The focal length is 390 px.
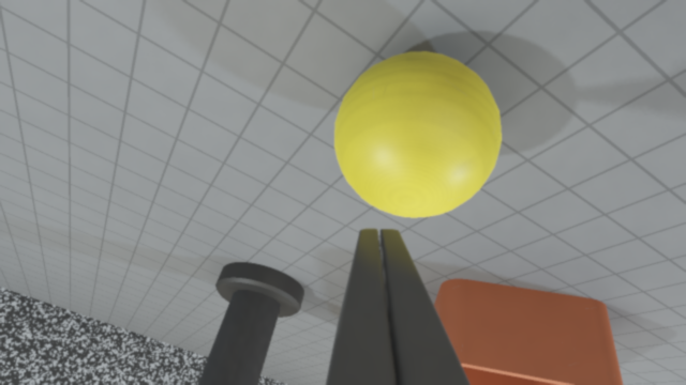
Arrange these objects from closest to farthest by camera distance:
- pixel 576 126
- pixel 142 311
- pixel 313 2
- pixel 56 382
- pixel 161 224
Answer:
pixel 313 2 → pixel 576 126 → pixel 161 224 → pixel 142 311 → pixel 56 382

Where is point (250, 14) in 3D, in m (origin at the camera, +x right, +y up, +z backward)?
(-0.040, 0.078, -0.169)

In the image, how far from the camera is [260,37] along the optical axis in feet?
0.580

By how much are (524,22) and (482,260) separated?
18.5cm

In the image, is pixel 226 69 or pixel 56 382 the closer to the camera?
pixel 226 69

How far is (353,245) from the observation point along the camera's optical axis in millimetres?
309

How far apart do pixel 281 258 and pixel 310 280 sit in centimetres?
4.3

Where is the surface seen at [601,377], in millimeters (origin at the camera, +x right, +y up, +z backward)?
(177, -127, -266)

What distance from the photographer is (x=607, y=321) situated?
292 mm

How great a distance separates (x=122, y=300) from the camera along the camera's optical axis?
57.7 centimetres

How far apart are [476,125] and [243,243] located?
26.1cm

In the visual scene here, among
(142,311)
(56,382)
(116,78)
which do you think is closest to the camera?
(116,78)

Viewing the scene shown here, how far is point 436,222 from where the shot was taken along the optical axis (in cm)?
26.3

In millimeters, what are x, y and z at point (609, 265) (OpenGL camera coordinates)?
(179, -49, -261)

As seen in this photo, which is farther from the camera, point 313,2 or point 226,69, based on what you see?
point 226,69

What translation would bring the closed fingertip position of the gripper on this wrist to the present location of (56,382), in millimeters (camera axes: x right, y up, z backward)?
(-487, -305, -533)

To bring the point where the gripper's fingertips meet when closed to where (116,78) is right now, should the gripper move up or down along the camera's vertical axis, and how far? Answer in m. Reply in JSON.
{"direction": "up", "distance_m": 0.075}

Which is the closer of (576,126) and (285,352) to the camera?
(576,126)

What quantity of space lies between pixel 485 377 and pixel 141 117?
1.292ft

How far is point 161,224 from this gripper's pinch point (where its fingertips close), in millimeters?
293

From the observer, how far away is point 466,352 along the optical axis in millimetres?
281

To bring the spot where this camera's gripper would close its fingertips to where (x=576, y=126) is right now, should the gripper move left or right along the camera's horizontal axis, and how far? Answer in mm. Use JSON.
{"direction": "right", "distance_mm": 98}

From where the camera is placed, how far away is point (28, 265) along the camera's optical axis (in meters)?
0.532

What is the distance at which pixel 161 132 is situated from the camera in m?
0.245

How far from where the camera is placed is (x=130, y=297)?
0.551 m

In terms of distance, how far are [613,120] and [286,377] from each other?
2.510ft

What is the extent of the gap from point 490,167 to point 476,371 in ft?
1.100
